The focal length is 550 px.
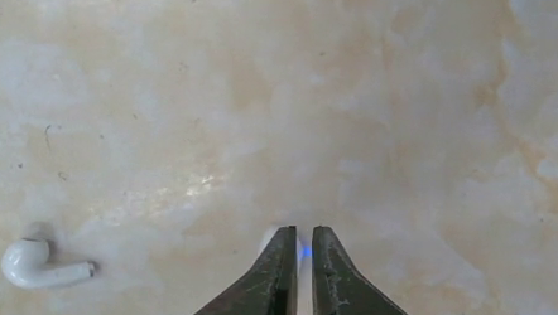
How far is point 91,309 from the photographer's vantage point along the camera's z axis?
223 mm

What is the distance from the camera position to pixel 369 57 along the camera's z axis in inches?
7.36

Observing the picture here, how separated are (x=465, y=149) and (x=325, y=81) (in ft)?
0.185

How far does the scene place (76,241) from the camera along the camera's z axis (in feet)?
0.706

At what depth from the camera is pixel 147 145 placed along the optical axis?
202 millimetres

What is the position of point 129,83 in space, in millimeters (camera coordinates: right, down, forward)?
(-52, -26, 196)

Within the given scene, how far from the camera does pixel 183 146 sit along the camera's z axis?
0.201 metres

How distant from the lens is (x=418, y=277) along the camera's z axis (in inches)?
8.24

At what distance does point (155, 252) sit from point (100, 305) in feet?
0.111

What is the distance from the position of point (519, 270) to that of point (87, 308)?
17.2 centimetres

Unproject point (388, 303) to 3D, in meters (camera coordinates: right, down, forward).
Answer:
(0.019, 0.025, 0.091)

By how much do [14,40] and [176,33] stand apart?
56 millimetres

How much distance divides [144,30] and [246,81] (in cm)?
3.8

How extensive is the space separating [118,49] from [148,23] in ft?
0.047

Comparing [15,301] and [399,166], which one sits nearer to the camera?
[399,166]

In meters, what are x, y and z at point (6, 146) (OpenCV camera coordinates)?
(-0.099, -0.004, 0.207)

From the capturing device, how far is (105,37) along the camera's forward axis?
19.2cm

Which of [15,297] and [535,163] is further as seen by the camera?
[15,297]

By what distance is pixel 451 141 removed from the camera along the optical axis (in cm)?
19.3

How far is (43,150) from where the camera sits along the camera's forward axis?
20.6 centimetres
